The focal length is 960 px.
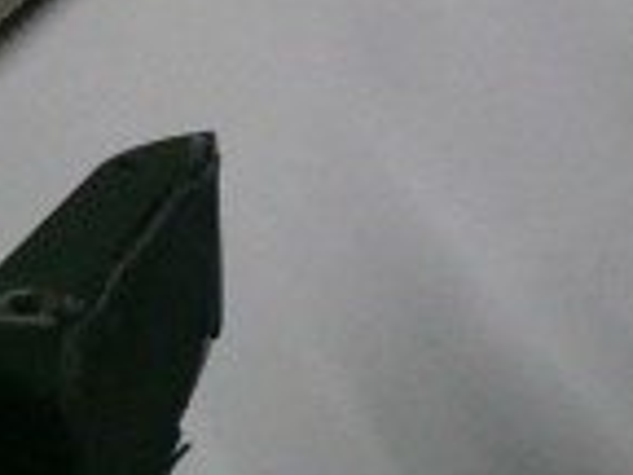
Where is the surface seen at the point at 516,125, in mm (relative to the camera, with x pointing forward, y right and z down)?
(156, 33, -19)

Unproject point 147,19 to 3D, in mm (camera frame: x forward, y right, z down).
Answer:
(189, -33, -43)

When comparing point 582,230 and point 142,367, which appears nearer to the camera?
point 142,367

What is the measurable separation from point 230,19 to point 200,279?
0.104 meters

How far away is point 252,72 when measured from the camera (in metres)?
0.176

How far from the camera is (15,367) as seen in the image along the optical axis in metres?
0.068

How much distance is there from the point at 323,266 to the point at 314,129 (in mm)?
26

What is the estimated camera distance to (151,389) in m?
0.081

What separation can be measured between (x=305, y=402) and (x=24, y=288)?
0.078 metres

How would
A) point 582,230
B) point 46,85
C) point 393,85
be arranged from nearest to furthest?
point 582,230 < point 393,85 < point 46,85

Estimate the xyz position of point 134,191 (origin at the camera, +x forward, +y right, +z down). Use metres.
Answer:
(0.086, -0.016, -0.004)

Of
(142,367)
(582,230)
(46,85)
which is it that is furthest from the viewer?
(46,85)

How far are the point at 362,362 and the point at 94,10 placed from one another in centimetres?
9.5

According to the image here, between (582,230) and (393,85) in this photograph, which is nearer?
(582,230)

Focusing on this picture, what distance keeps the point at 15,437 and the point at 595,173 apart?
105 millimetres

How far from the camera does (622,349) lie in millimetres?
135

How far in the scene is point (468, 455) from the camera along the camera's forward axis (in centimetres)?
13.4

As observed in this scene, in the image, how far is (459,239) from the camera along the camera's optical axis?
5.89 inches

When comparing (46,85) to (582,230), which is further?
(46,85)

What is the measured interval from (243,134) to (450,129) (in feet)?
0.120

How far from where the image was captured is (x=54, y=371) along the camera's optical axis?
0.222ft

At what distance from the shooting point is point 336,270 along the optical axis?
0.153m

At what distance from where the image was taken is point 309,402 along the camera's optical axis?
144mm
